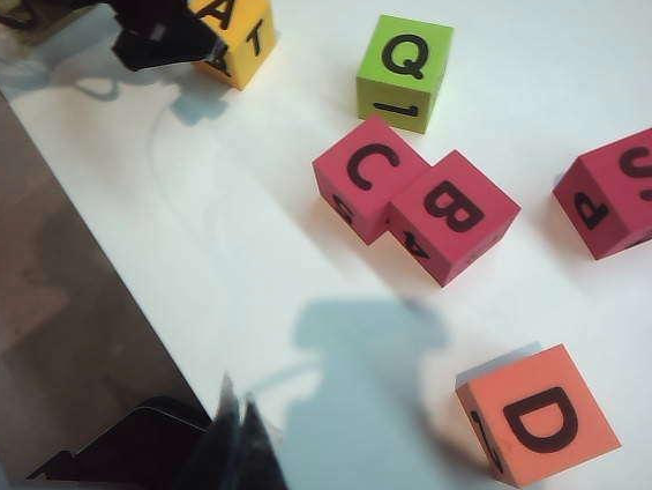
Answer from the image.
### Is the pink-red block at [604, 192] leftwards compared to the claw? Yes or no?
no

### Is the lime green block at [404, 62] leftwards compared to the claw? Yes or no?
no

### Is the yellow-orange block at [238, 13] leftwards compared to the claw? Yes or no?
yes

